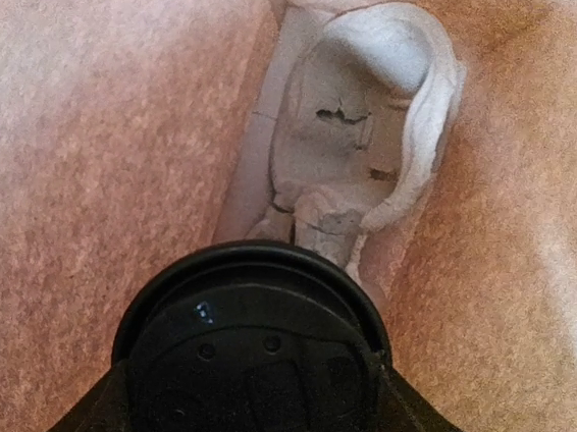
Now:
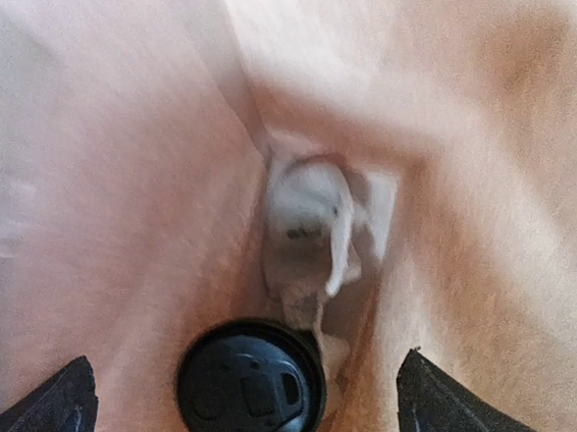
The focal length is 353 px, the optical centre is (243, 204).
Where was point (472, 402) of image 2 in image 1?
on the gripper
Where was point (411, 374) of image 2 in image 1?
on the gripper
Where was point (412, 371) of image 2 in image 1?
on the gripper
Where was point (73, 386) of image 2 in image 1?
on the gripper
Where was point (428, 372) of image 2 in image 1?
on the gripper
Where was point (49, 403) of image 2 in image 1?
on the gripper
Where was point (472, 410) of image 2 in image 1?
on the gripper
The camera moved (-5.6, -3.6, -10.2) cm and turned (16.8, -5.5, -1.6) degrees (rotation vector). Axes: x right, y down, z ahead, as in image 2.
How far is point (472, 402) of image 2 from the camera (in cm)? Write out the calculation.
Same point in image 1: it moves with the camera, so can't triangulate
Estimated depth ≈ 6.1 cm
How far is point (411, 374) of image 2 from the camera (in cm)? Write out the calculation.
Same point in image 1: it moves with the camera, so can't triangulate
Estimated depth ≈ 8.6 cm
